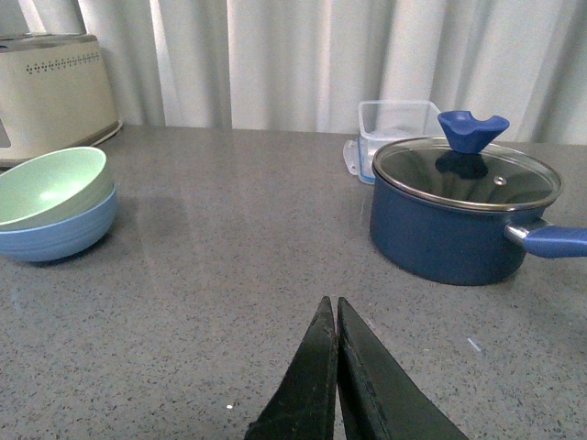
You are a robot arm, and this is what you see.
From the camera, how far is the spot at pixel (x=240, y=213)?
1. 0.279 m
2. 0.470 m
3. 0.165 m
2
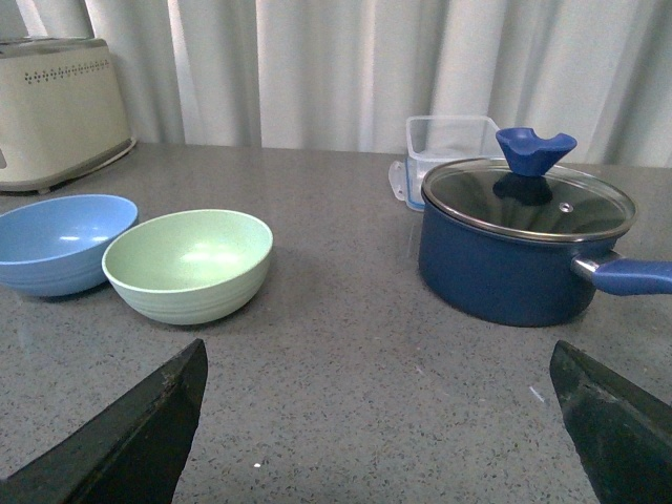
From the camera, how far is the spot at pixel (x=625, y=303)?
1. 0.378 m
2. 0.651 m
3. 0.219 m
1
